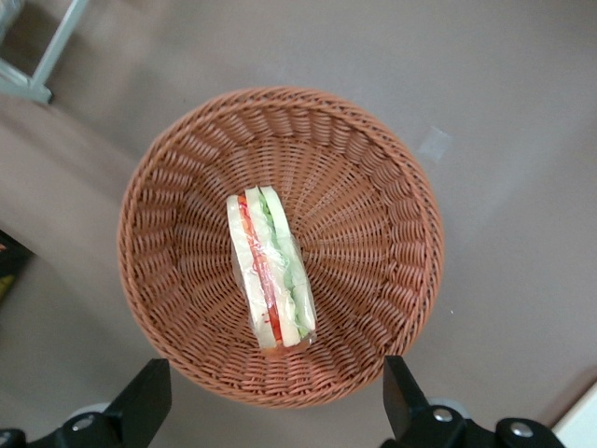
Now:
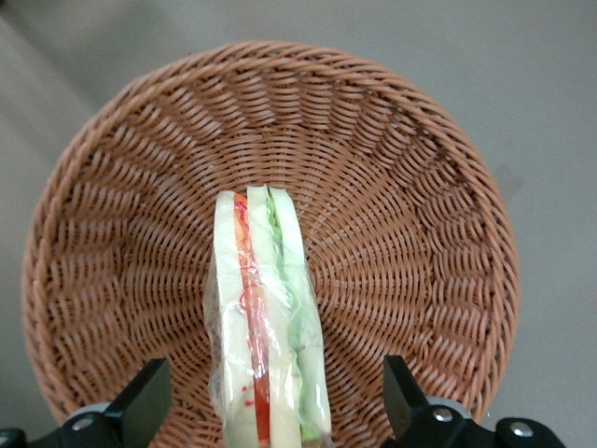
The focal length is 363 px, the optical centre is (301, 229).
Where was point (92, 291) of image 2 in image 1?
[162, 278]
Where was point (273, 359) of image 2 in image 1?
[277, 296]
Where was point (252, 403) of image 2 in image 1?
[268, 321]
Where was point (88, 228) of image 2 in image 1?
[150, 239]
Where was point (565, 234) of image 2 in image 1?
[489, 171]
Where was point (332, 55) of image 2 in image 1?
[279, 91]
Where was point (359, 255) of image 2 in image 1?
[332, 219]
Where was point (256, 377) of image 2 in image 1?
[268, 307]
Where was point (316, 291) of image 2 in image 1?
[307, 250]
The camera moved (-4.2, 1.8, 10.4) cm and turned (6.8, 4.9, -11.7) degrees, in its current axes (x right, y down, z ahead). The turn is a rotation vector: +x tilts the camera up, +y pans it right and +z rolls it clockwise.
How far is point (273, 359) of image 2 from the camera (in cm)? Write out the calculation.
In image 1: (277, 296)
Lens distortion: small
With the camera's turn undone = (277, 296) rotated by (-6.8, -4.9, 11.7) degrees = (226, 333)
Parallax in x = 226 - 273 = -47 px
Pixels from centre = 226 - 301 = -75 px
Depth = (focal length · move right - pixels from centre · move ahead) / parallax = (363 · (-4.2) - (-75) · 10.4) / (-47) = (-1524.6 - (-780)) / (-47) = -744.6 / (-47) = 15.8 cm
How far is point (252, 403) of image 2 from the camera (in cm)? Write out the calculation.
In image 1: (268, 321)
Lens distortion: small
With the camera's turn undone = (268, 321) rotated by (-6.8, -4.9, 11.7) degrees = (211, 357)
Parallax in y = 357 - 403 = -46 px
Pixels from centre = 357 - 229 = 128 px
Depth = (focal length · move down - pixels from centre · move ahead) / parallax = (363 · 1.8 - 128 · 10.4) / (-46) = (653.4 - 1331.2) / (-46) = -677.8 / (-46) = 14.7 cm
